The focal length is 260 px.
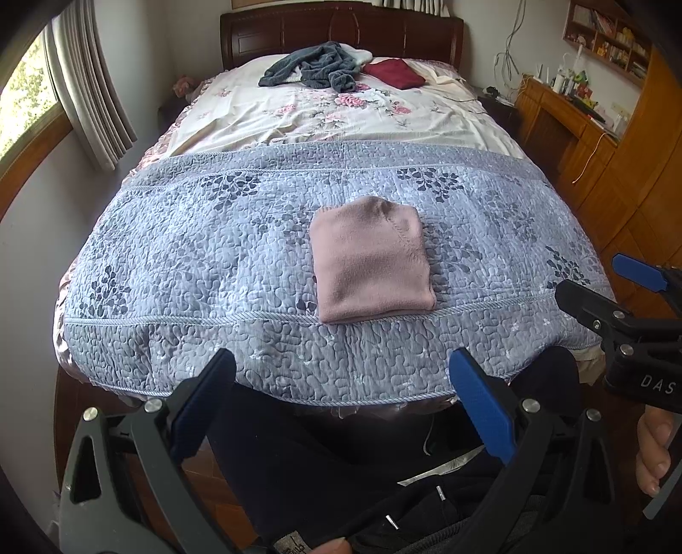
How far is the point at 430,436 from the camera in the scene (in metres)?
0.746

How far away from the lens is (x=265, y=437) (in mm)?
317

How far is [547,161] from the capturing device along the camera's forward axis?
1.744m

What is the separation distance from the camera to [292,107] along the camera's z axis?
3.127 feet

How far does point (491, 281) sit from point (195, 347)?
624 mm

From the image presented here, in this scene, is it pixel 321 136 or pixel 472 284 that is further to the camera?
pixel 321 136

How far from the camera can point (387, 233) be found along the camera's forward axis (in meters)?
0.522

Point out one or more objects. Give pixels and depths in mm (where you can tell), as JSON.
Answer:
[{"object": "wooden headboard", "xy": [341, 30]}, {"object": "blue quilted bedspread", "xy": [192, 255], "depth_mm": 528}, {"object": "pink knit garment", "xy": [369, 260], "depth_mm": 484}, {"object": "crumpled grey-blue garment", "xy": [317, 66], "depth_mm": 1088}, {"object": "floral sheet", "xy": [333, 114], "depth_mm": 954}]

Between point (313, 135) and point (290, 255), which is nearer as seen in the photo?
point (290, 255)

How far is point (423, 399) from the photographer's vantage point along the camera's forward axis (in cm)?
40.9

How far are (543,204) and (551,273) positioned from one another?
312 millimetres

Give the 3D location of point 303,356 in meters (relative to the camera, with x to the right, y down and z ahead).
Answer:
(-0.068, 0.133, 0.440)

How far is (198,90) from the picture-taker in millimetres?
1258

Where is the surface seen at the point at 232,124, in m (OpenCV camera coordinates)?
(-0.451, -0.637, 0.871)

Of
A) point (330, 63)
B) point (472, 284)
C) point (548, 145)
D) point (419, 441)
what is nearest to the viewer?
point (472, 284)

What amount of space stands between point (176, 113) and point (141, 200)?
4.483 ft

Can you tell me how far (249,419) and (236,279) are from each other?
0.279 meters

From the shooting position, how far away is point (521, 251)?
0.554 meters
